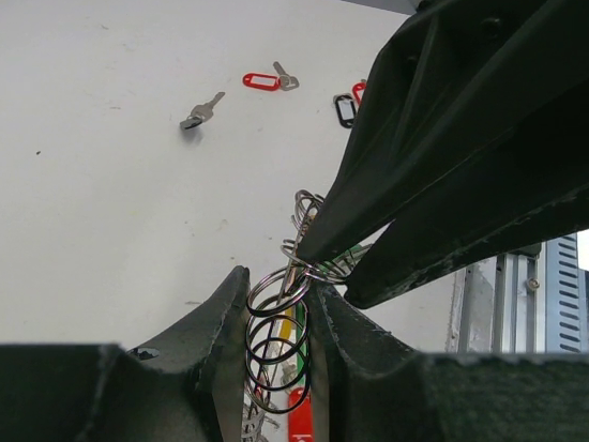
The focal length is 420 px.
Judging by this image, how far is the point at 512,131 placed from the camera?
9.7 centimetres

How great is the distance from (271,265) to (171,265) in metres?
0.096

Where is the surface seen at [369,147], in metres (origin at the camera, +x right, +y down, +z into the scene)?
(0.024, -0.024, 0.136)

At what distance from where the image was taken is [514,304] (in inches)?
16.04

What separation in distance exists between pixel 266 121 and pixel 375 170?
0.392 meters

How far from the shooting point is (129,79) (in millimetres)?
517

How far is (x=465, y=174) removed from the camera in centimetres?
10.5

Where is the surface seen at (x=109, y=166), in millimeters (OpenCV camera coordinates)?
(-203, -60, 454)

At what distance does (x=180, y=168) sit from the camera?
45.8 centimetres

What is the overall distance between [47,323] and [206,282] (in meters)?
0.146

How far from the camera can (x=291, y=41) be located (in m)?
0.567

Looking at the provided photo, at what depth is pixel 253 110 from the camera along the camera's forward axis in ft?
1.651

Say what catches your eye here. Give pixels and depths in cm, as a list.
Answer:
- bare key [200, 110]: 49.7 cm
- black tag [345, 108]: 50.7 cm

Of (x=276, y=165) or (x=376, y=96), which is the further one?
(x=276, y=165)

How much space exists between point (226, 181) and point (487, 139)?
1.232ft

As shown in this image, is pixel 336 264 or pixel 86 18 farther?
pixel 86 18

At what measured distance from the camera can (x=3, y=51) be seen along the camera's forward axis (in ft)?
1.740

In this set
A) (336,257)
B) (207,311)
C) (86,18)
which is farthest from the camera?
(86,18)
